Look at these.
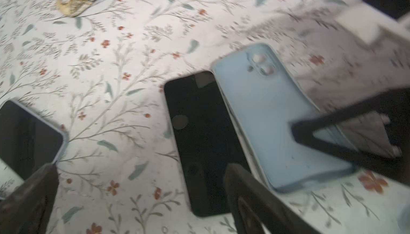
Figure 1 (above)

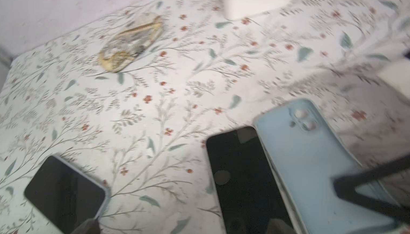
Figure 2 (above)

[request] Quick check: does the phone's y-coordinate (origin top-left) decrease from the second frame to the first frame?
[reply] yes
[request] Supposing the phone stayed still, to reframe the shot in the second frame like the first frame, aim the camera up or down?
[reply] down
